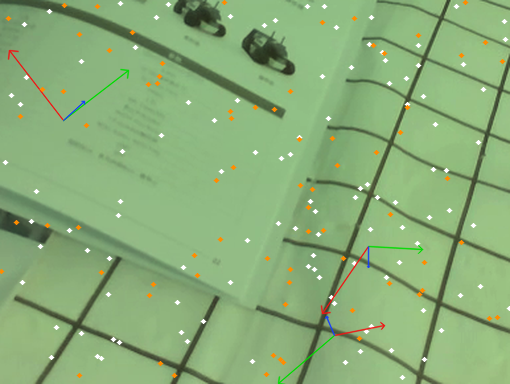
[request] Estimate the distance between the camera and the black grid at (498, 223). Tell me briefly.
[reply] About 39.5 centimeters from the camera.
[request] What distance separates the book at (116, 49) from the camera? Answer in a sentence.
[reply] That's 41.6 centimeters.
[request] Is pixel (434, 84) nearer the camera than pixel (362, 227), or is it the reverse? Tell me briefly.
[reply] Looks like pixel (362, 227).
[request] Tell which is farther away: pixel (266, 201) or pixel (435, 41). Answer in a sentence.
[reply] The more distant is pixel (435, 41).
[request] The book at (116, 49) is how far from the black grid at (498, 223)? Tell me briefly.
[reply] 21.3 centimeters
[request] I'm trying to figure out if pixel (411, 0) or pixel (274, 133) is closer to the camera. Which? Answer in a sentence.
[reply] That's pixel (274, 133).
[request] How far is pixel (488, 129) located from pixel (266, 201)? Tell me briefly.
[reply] Estimated: 13.5 centimeters.
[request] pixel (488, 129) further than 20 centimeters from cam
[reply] Yes
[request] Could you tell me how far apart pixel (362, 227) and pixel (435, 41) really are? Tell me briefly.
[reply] Somewhere around 14.5 centimeters.
